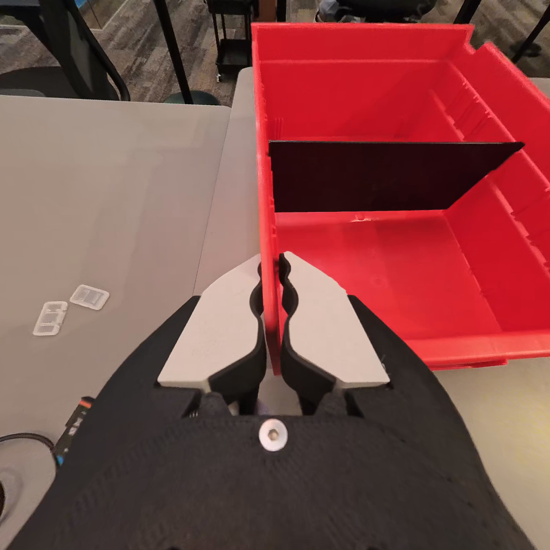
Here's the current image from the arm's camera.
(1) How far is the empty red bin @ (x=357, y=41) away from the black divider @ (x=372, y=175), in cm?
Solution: I'd say 14cm.
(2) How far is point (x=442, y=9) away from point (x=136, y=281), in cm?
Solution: I'd say 396cm.
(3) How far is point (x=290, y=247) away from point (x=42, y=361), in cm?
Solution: I'd say 27cm.
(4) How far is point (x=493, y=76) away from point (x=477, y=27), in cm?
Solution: I'd say 351cm.
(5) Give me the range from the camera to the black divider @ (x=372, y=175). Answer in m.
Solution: That's 0.19m.
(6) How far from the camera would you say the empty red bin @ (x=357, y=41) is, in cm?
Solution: Roughly 21cm from the viewpoint.
